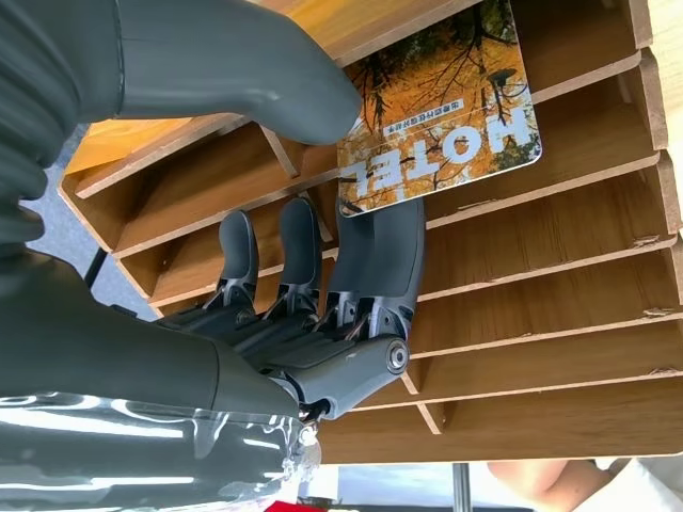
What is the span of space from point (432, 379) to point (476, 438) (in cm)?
3.0

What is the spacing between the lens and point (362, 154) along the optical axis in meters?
0.12

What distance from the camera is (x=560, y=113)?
0.13m

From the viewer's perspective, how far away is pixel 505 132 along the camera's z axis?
0.336 ft

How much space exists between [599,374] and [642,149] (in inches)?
2.90

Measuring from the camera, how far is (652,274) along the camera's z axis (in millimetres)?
132

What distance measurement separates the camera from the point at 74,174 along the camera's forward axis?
0.543 feet

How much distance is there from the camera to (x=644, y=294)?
0.429ft

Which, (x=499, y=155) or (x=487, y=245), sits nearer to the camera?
(x=499, y=155)

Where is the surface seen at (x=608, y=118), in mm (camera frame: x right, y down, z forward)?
(66, -34, 116)

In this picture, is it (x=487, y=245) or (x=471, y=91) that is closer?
(x=471, y=91)

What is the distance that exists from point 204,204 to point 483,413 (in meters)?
0.13

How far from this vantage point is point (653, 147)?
0.10 metres

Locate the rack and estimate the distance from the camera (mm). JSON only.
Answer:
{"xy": [560, 309], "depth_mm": 143}

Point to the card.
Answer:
(445, 118)

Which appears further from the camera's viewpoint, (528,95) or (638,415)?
(638,415)

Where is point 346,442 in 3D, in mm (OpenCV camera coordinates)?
(2, 82, 211)

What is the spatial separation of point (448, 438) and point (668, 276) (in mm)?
100

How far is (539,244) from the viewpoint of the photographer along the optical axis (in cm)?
13.4
